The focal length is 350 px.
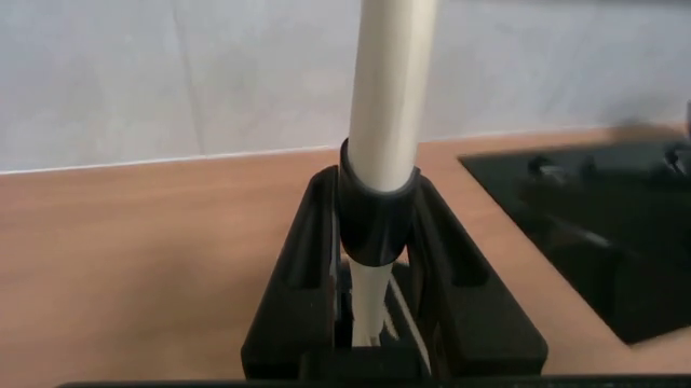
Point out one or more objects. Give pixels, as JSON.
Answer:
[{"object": "black collar", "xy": [376, 210]}]

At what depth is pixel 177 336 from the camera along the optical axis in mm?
385

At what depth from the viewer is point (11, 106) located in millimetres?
519

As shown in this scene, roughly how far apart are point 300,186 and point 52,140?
1.378ft

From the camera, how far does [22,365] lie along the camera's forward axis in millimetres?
342

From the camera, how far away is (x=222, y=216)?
532 mm

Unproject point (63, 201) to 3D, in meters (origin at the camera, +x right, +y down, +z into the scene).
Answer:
(-0.415, 0.003, 0.504)

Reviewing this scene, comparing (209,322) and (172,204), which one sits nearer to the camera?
(209,322)

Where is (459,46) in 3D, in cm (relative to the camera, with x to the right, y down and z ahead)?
(22.5, -30.1, 68.5)

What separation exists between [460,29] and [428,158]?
0.25m

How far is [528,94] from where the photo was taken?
83.3 cm

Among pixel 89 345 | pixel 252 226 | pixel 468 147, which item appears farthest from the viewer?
pixel 468 147

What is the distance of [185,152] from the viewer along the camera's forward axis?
0.65 metres

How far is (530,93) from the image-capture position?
2.731 ft

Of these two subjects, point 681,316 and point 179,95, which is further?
point 179,95

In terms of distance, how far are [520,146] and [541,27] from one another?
10.21 inches

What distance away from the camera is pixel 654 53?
0.78 meters

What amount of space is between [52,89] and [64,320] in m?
0.36
